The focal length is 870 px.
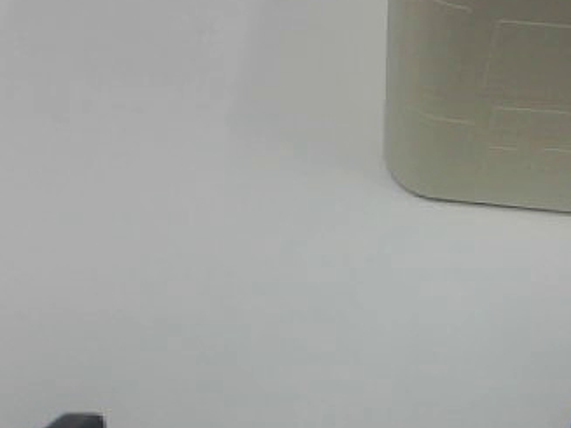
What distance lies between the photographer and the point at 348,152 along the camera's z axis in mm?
502

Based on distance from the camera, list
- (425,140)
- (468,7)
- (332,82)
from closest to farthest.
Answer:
(468,7) < (425,140) < (332,82)

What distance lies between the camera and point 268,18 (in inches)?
22.89

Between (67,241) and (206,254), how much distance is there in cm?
7.1

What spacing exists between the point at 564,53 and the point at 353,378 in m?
0.17

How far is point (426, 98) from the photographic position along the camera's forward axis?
409mm

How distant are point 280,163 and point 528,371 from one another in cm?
18.0

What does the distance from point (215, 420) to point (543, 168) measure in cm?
20.4

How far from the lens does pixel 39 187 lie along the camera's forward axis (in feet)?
1.57

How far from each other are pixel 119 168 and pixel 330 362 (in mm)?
167

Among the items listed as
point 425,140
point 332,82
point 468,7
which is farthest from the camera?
point 332,82

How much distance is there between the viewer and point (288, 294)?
43.8 centimetres

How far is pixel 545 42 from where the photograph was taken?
36.9 cm

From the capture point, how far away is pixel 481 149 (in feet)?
1.41

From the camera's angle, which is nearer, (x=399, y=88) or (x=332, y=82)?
(x=399, y=88)

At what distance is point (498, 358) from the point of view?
413mm

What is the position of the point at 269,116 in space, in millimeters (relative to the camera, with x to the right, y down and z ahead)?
(-9, -58, 521)

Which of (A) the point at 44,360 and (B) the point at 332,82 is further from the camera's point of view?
(B) the point at 332,82

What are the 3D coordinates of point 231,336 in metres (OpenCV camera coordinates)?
(-0.026, 0.059, 0.423)

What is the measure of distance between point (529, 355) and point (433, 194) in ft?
0.34

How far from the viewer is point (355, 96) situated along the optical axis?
0.53 m

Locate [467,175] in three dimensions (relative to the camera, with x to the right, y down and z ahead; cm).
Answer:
(9.4, -2.0, 44.9)
